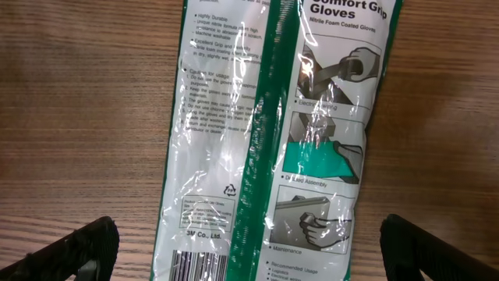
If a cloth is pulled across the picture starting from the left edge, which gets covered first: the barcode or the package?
the barcode
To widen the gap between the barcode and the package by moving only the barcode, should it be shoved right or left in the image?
left
